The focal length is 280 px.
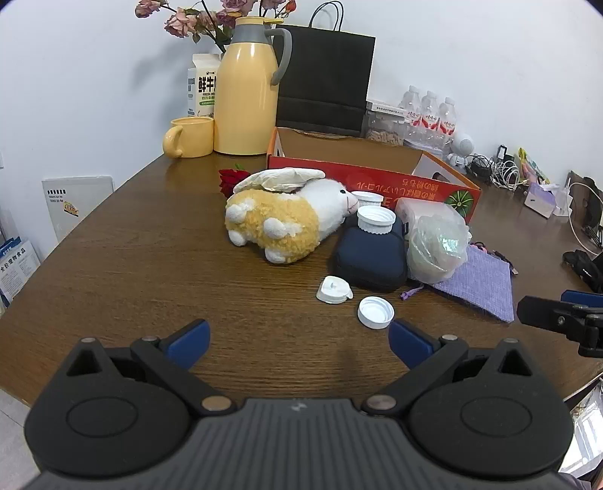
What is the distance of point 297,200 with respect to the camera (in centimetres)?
25.8

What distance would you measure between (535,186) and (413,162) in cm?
44.4

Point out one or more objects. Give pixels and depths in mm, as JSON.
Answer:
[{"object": "yellow thermos", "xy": [247, 90], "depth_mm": 486}, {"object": "purple cloth bag", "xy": [478, 282], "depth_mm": 256}, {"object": "yellow-and-white plush sheep", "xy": [286, 222], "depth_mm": 240}, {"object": "iridescent plastic flower", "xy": [437, 245], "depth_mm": 225}, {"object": "open red cardboard box", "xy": [373, 177], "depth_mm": 350}, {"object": "dark blue pouch", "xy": [369, 256], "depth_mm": 254}]

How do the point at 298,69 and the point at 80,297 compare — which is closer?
the point at 80,297

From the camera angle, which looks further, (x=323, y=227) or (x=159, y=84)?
(x=159, y=84)

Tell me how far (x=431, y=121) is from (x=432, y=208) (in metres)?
0.526

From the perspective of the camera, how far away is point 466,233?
0.227 m

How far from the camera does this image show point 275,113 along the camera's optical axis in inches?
21.81

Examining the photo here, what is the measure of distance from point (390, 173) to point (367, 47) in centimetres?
44.1

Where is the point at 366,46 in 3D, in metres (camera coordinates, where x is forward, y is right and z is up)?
(0.539, 0.161, 0.498)

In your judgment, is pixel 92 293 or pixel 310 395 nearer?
pixel 310 395

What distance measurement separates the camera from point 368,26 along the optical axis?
58.9cm

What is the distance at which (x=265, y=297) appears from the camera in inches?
9.20

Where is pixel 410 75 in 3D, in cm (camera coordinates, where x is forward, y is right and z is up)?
(66.9, 32.8, 52.0)

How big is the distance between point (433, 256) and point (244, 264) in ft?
0.572

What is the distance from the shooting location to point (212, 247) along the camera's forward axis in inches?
11.13

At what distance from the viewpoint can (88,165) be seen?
78.1cm

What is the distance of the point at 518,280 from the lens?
0.299 meters
